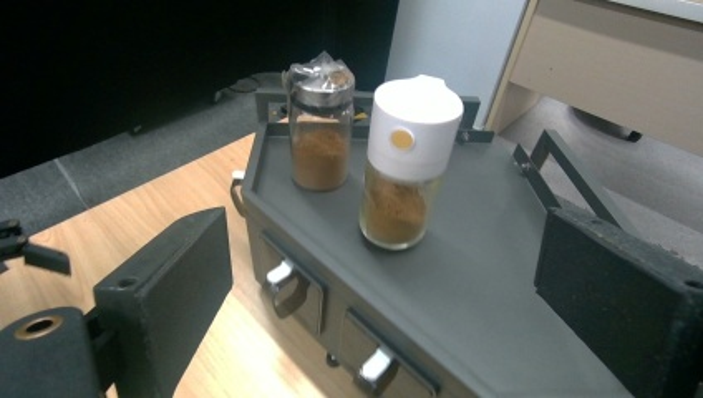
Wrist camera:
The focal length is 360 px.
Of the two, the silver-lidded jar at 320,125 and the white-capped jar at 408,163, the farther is the silver-lidded jar.
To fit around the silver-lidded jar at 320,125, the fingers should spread 61 millimeters.
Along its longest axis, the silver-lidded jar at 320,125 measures 126 millimeters.
